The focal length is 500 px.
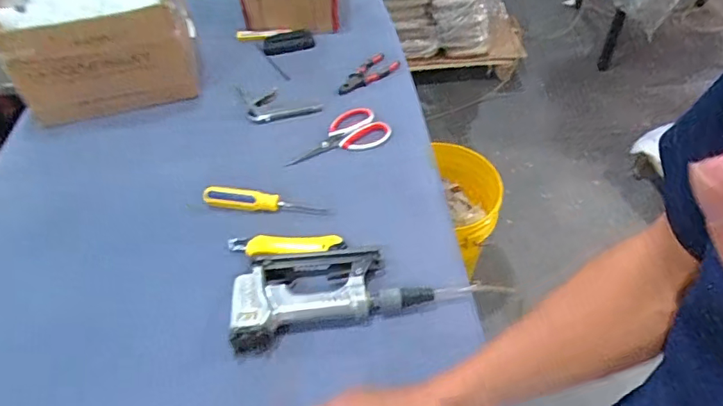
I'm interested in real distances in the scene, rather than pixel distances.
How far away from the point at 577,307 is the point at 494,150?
1.56 m

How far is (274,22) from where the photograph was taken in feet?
4.07

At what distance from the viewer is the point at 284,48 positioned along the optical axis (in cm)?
104.5

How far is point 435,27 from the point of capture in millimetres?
1992

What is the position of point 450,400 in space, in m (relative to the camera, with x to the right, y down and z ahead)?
(0.073, 0.161, 0.405)

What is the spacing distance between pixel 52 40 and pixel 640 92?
6.838 ft

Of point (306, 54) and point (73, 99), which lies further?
point (306, 54)

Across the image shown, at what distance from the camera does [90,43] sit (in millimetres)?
834

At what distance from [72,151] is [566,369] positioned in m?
0.88

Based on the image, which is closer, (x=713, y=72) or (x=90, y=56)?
(x=90, y=56)

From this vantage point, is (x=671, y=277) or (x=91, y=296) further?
(x=91, y=296)

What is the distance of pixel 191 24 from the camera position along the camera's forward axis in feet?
3.40

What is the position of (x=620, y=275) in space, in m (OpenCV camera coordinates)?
(0.201, 0.056, 0.385)

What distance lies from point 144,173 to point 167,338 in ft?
1.03

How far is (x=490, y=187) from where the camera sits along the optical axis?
4.417 feet

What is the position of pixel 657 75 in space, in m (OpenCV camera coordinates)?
(1.229, -0.531, 2.063)

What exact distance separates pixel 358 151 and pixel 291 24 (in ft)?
1.99

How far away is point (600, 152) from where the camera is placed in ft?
6.27

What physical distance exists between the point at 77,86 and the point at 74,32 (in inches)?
3.90

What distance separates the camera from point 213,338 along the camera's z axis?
2.104ft

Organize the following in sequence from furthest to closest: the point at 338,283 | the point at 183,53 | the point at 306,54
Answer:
the point at 306,54 → the point at 183,53 → the point at 338,283

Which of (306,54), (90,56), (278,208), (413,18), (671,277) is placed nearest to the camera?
(671,277)

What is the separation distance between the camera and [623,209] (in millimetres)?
1790
